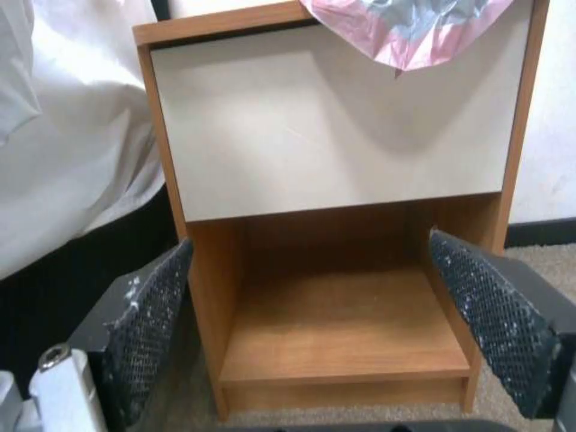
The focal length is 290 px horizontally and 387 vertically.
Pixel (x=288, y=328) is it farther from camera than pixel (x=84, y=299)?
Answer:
yes
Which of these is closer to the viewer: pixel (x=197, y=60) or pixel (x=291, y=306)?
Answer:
pixel (x=197, y=60)
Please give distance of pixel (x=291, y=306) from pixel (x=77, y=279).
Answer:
357 millimetres
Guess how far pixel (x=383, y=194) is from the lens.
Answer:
337 millimetres
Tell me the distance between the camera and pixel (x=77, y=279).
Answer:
310 millimetres
